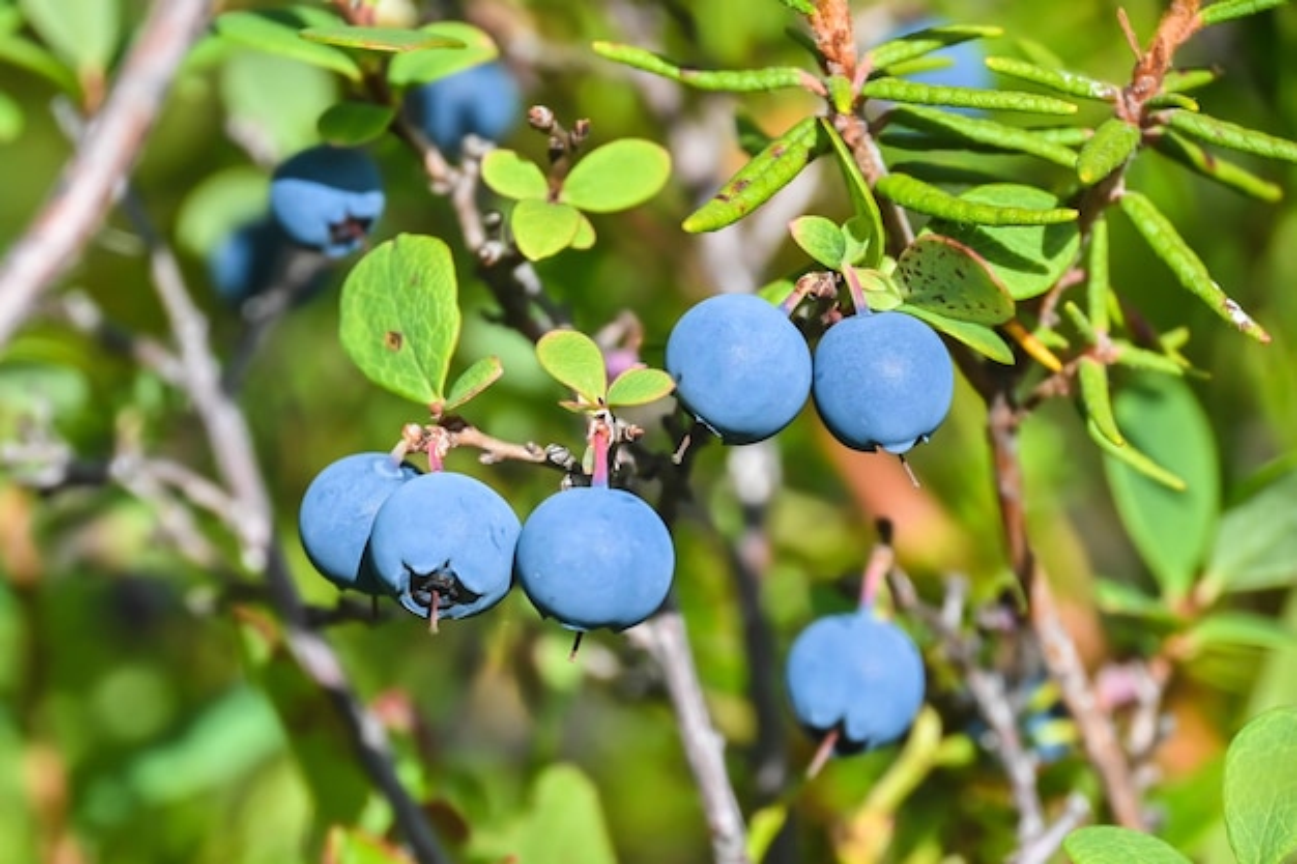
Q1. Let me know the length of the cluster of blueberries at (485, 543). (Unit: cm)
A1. 2.2

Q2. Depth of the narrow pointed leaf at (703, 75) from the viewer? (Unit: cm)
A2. 15.5

